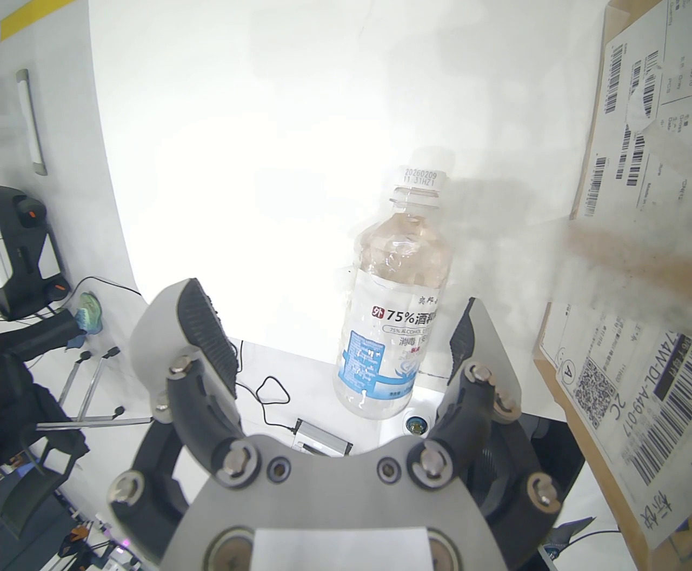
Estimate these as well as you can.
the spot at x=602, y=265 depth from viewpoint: 5 in
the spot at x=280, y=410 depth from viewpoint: 48 in
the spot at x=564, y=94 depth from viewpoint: 6 in
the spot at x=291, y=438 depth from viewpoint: 49 in
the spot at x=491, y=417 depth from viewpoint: 3 in
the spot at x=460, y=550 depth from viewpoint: 2 in
